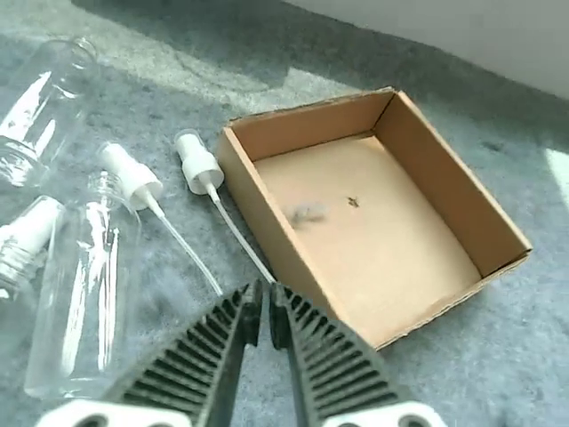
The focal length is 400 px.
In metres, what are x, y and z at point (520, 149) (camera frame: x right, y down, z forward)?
(0.218, -0.063, 0.389)

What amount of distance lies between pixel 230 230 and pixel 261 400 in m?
0.099

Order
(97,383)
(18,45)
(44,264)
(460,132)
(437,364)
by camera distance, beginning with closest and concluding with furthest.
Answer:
(97,383)
(44,264)
(437,364)
(18,45)
(460,132)

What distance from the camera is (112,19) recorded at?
0.325 metres

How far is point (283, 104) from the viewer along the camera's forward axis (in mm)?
328

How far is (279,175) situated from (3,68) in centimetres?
19.9

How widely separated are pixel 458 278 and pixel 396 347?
72 millimetres

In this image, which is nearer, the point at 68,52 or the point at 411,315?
the point at 411,315

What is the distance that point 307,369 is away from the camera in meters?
0.090

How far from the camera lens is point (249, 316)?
11.1 cm

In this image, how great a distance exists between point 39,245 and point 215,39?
0.229 m

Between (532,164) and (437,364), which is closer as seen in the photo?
(437,364)

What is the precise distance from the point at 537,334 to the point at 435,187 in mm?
121

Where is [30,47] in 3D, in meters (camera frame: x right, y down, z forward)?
(-0.188, -0.119, 0.285)

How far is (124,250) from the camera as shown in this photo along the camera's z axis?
8.84 inches

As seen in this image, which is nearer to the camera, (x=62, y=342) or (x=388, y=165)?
(x=62, y=342)

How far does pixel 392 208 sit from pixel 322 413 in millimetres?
230

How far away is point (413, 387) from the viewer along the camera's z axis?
0.229m

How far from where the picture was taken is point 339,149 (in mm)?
313

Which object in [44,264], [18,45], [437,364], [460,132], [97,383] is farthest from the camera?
[460,132]

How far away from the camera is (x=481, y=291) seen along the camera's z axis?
0.920 ft

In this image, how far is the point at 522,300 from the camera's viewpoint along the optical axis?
0.286 metres

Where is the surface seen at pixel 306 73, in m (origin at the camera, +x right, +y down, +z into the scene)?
(0.010, -0.125, 0.358)
